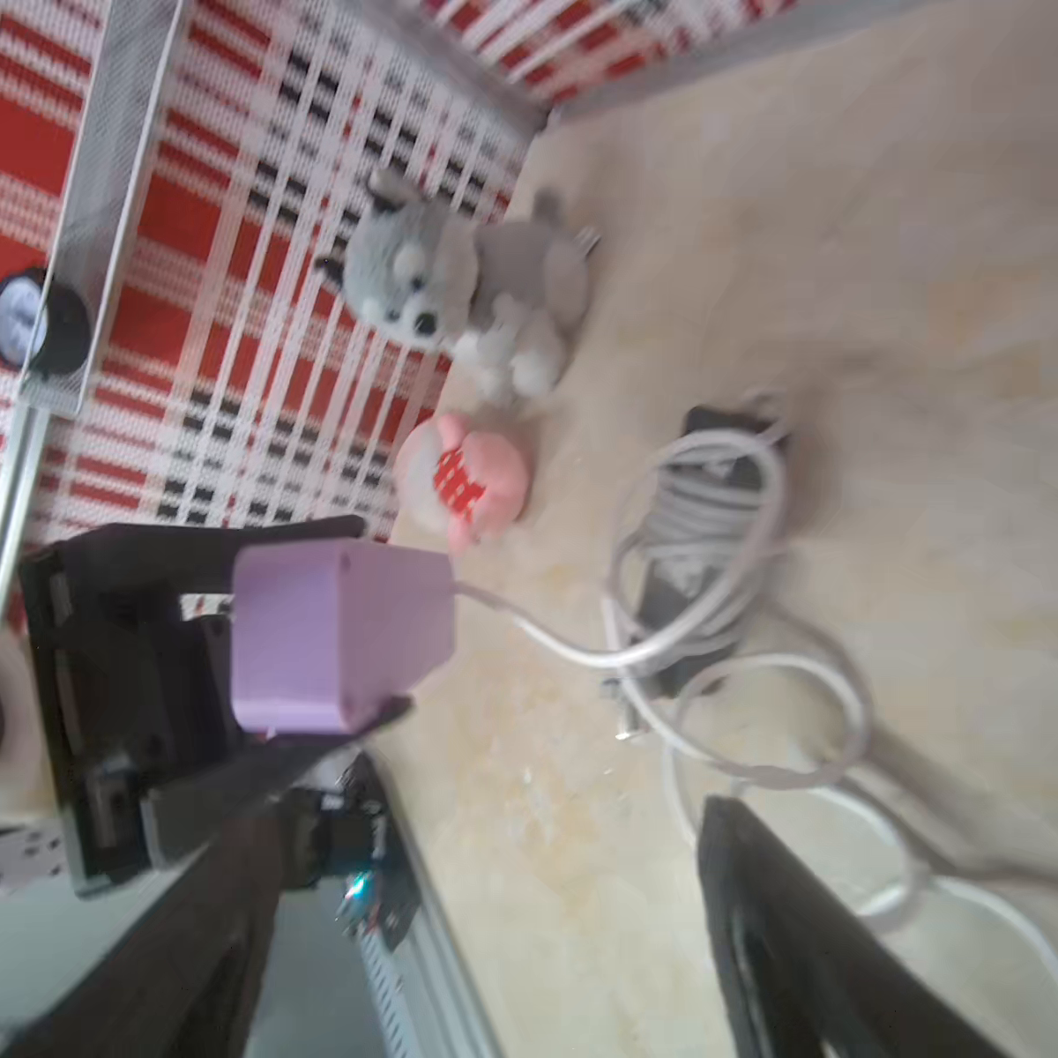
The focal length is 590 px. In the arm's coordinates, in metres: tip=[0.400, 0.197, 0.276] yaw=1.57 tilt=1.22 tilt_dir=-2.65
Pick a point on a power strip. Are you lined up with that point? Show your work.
Power strip: pixel (337, 632)
Going straight down, the gripper lands at: (1020, 875)
Error right in the image ≈ -0.065 m
Error up in the image ≈ 0.052 m
Image right, in the arm's axes = (cos(yaw), sin(yaw)) = (cos(1.57), sin(1.57)) = (0.001, 1.000)
Image up, in the arm's axes = (-sin(yaw), cos(yaw)) = (-1.000, 0.001)
Move = error right × image right + error up × image up = -0.065 × (0.001, 1.000) + 0.052 × (-1.000, 0.001) = (-0.052, -0.065) m
Goal = tip + move = (0.400, 0.197) + (-0.052, -0.065) = (0.348, 0.132) m
Distance to move = √((-0.052)² + (-0.065)²) = 0.083 m
Lined up (within 0.02 m)? 0.083 ≥ 0.02, so no
